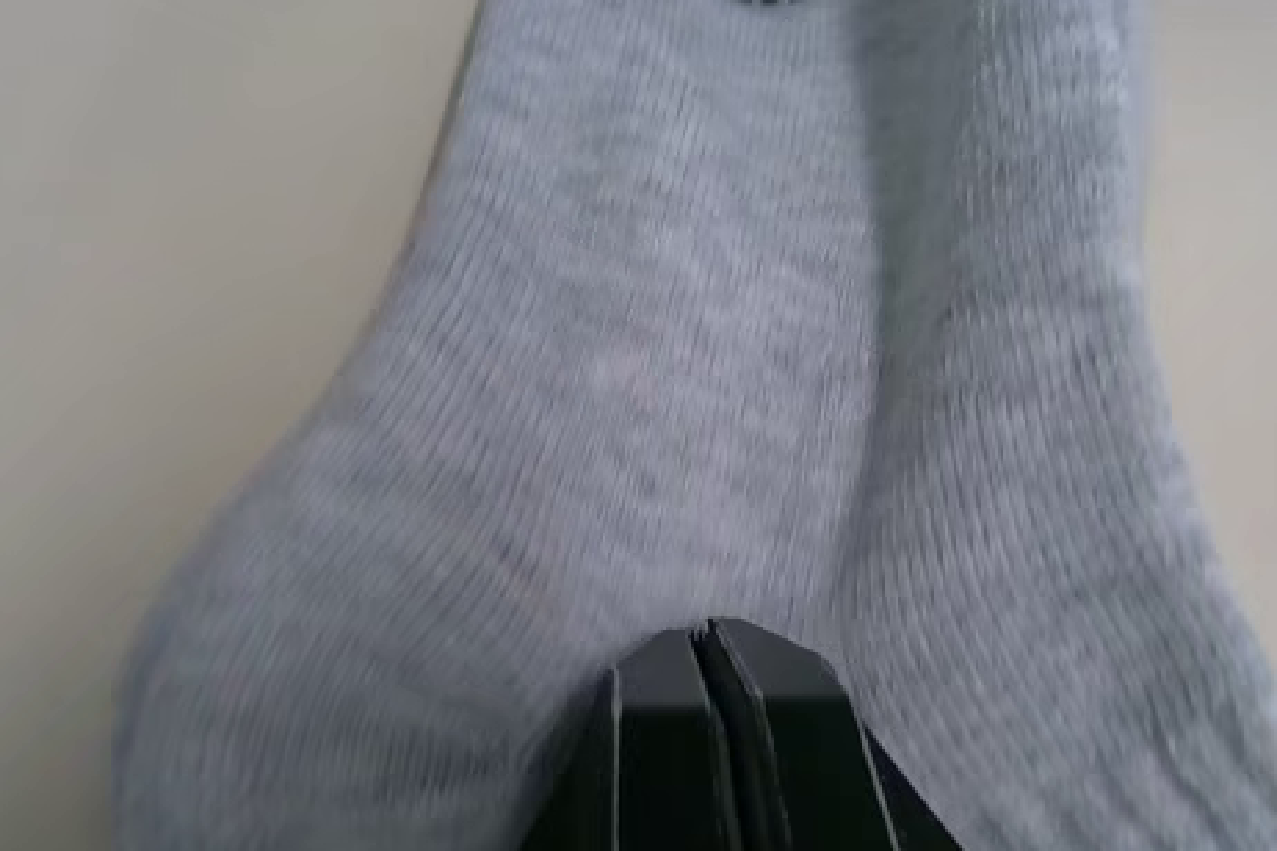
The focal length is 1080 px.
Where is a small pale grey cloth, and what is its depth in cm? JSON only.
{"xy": [761, 330], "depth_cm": 10.9}
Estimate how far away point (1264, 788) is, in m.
0.082
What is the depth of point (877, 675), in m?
0.090
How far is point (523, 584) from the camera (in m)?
0.094
